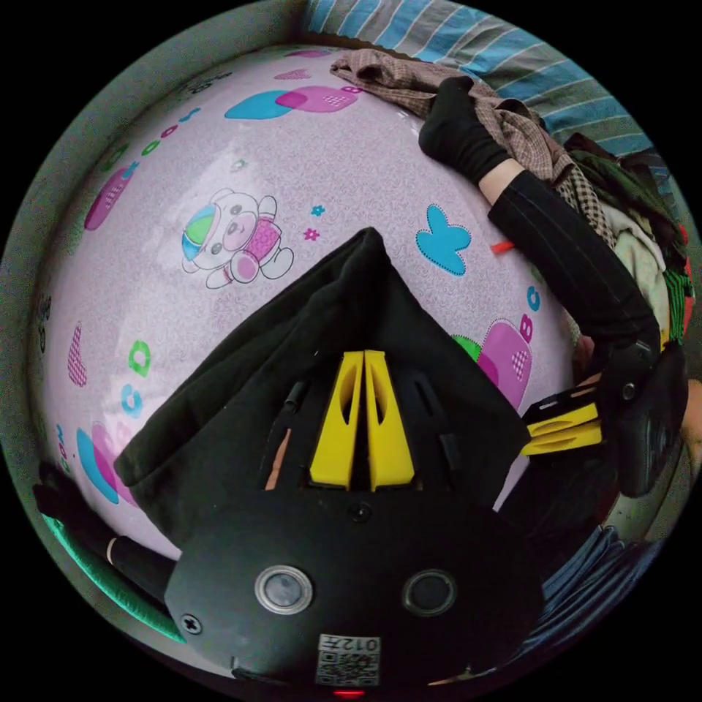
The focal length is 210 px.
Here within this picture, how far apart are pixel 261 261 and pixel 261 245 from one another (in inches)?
0.75

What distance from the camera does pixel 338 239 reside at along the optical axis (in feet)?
0.656

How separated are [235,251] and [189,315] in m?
0.085

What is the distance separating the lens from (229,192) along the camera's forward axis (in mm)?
172

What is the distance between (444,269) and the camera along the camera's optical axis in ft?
0.734

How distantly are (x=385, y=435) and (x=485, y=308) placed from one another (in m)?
0.251

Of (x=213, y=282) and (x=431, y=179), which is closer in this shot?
(x=213, y=282)

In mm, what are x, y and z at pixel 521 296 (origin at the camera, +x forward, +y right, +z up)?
(256, 271, 97)

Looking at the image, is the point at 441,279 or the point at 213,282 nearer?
the point at 213,282

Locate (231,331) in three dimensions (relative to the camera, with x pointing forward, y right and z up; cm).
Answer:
(18.7, -12.4, 2.6)

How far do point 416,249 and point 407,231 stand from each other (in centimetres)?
2.5

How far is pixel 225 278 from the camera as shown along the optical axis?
0.181 metres

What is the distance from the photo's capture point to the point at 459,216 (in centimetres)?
22.7

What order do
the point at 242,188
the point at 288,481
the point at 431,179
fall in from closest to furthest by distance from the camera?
the point at 288,481 → the point at 242,188 → the point at 431,179

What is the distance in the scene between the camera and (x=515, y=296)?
0.828 feet

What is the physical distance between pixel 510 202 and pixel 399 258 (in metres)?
0.183

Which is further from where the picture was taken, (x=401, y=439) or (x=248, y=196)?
(x=248, y=196)

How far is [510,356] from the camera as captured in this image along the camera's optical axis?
253 mm

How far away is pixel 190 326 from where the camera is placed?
0.579 feet

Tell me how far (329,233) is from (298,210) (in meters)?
0.047

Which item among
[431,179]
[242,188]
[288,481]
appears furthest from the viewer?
[431,179]

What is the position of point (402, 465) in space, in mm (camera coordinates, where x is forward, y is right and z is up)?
(65, 17, -38)

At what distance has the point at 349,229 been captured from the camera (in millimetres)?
201
